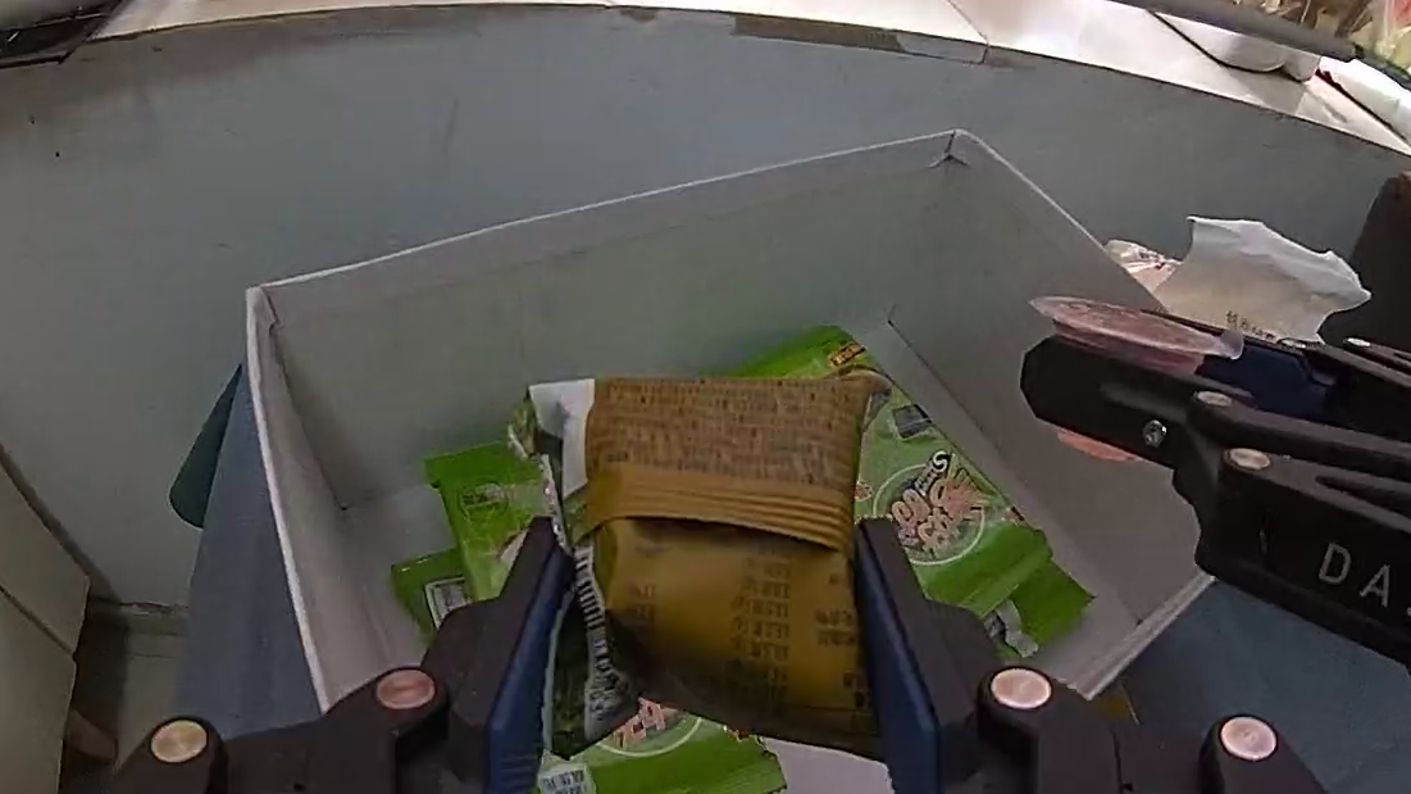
Question: Give your best guess for how wide the mustard-brown snack packet is. Measure in inches.
Answer: 1.4

